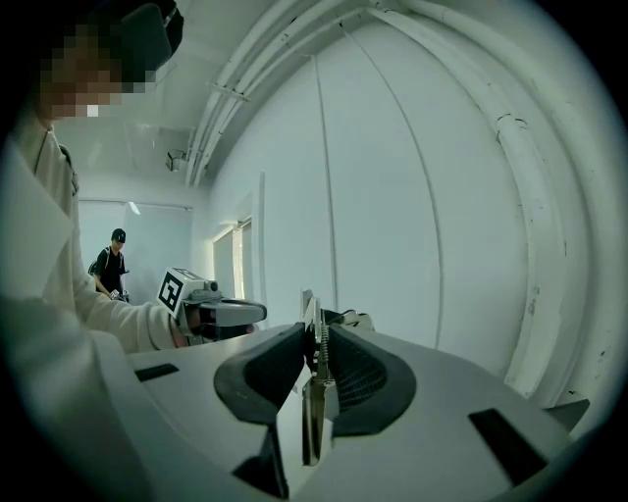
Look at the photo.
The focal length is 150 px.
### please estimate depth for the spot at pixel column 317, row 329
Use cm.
9.8 cm

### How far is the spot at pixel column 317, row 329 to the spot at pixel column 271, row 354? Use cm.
4.0 cm

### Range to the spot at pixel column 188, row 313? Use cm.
18.3 cm

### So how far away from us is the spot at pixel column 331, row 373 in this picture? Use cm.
8.8 cm

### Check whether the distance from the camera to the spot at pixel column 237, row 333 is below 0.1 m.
No

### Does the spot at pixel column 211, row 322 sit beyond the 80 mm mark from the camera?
Yes

